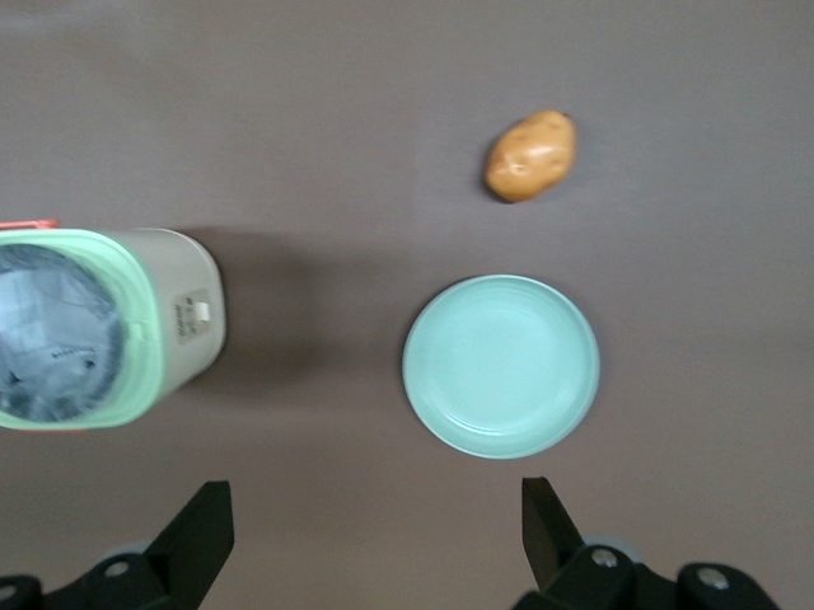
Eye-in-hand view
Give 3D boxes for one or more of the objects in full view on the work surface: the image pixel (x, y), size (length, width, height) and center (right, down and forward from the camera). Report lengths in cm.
1. turquoise plate: [499, 366]; [19.7, 19.4, 2.0]; [9.8, 6.7, 52.2] cm

